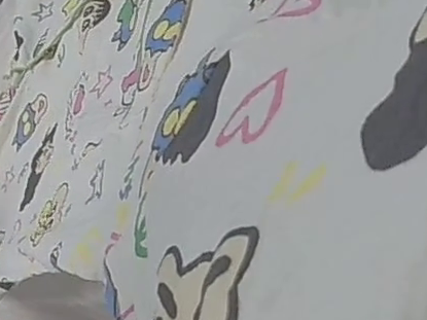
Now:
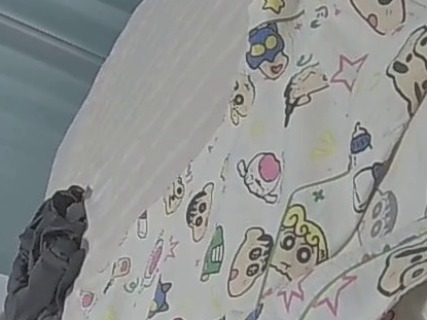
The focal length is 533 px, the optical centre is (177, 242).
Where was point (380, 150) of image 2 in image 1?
out of view
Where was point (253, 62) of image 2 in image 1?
out of view
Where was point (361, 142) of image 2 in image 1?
out of view
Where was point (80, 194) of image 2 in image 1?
out of view
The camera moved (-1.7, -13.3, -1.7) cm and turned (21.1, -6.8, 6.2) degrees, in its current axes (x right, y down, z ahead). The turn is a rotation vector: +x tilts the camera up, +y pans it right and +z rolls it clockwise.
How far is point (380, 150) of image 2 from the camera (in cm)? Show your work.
Match in image 1: out of view, so can't triangulate
Estimated depth ≈ 27.9 cm
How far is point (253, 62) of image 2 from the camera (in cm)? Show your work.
Match in image 1: out of view, so can't triangulate
Estimated depth ≈ 43.7 cm
